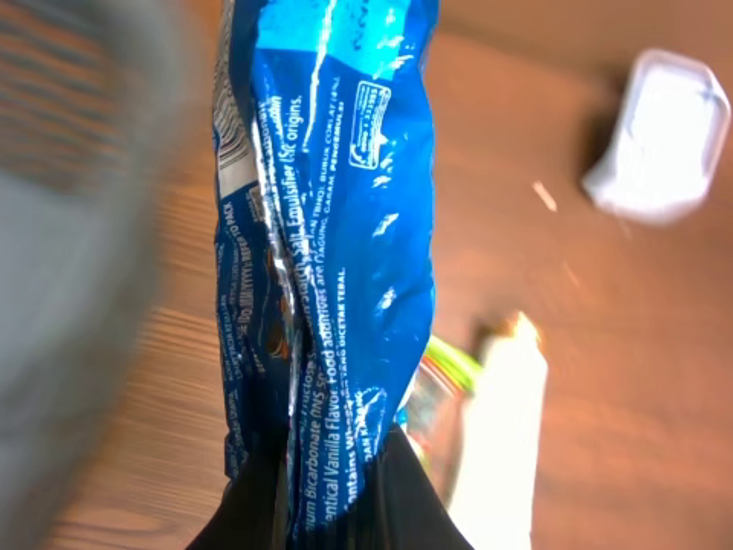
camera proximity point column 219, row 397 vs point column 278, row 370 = Point column 278, row 370
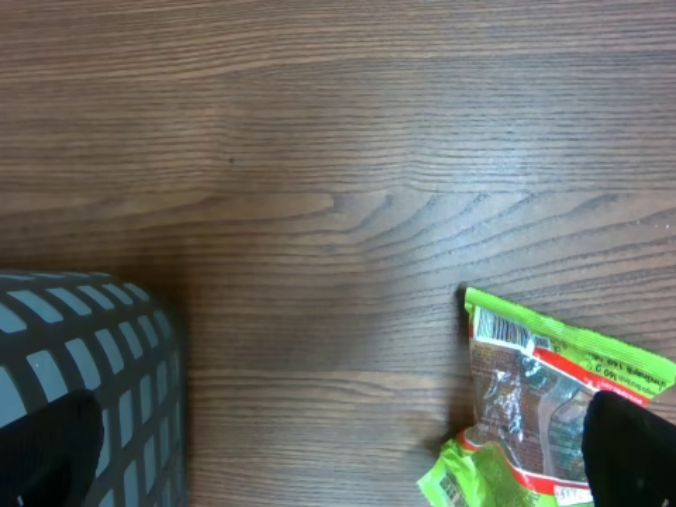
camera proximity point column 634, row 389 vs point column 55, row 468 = Point column 55, row 468
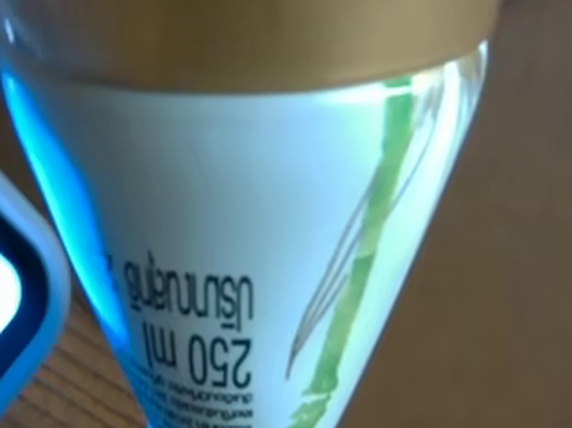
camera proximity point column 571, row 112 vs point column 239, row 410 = Point column 239, row 410
